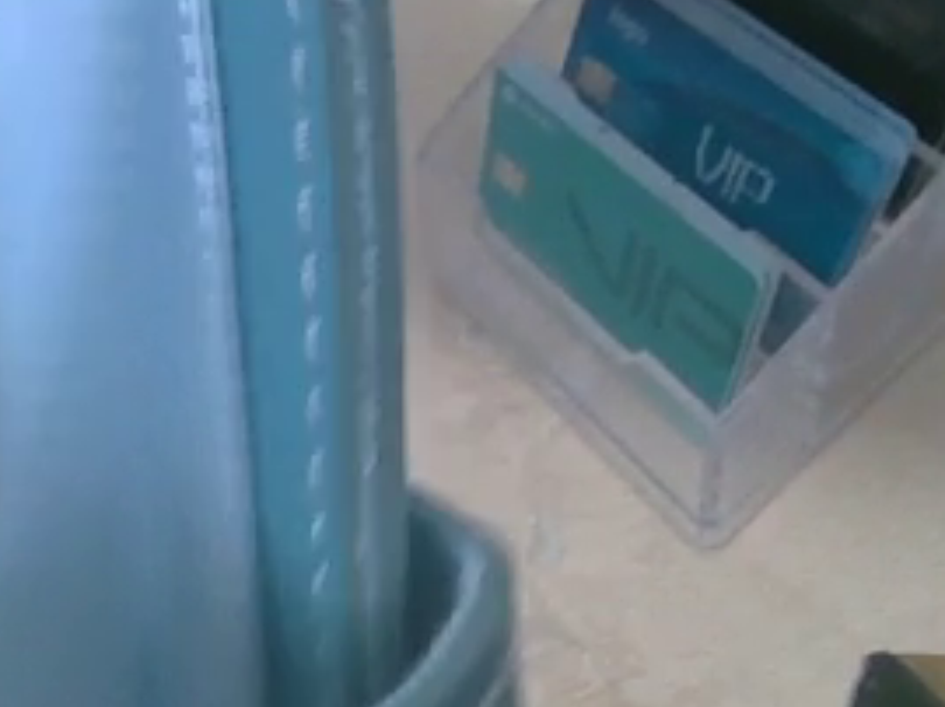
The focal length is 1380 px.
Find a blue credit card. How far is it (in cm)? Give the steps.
Location: (785, 145)
Opposite edges: (681, 180), (779, 35)
Span in the image = sqrt((779 - 681)^2 + (180 - 35)^2) = 175 px
Real span: about 3.9 cm
Distance = focal length * real span / span in the image = 1380 * 3.9 / 175 = 30.8 cm
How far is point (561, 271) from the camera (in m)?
0.328
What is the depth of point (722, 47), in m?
0.292
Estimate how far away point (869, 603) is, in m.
0.286
